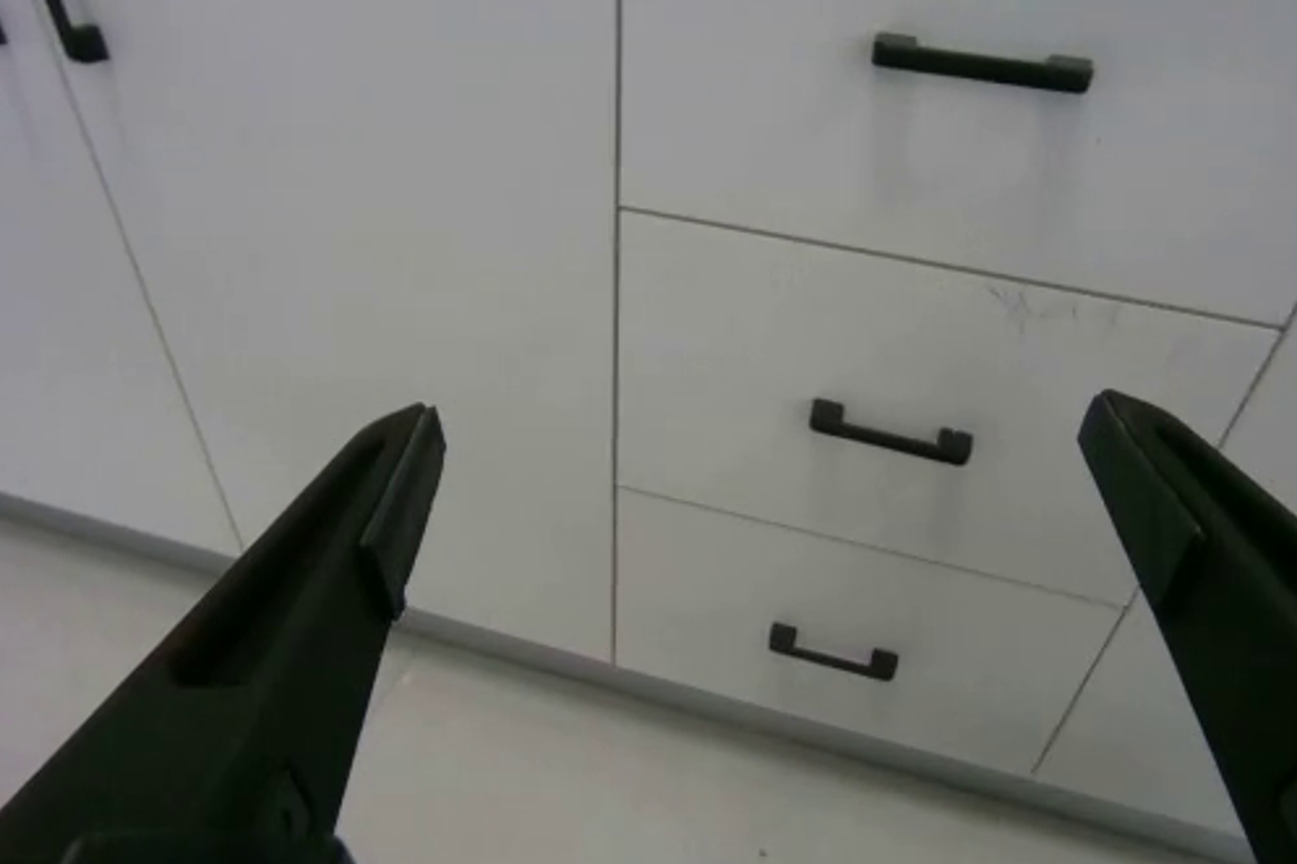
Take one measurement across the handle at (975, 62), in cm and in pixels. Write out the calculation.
Physical size ≈ 10.0 cm
Endpoints: (873, 49), (1093, 77)
Size in pixels = √((1093 - 873)² + (77 - 49)²) = 222 px
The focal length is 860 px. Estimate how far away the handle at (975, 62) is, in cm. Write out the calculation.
Depth = focal length · physical size / size in pixels = 860 · 10.0 / 222 = 38.7 cm
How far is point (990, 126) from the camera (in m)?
0.426
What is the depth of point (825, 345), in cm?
52.1
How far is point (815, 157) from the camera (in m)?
0.458
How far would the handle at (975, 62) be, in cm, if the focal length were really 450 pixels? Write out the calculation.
Depth = focal length · physical size / size in pixels = 450 · 10.0 / 222 = 20.3 cm
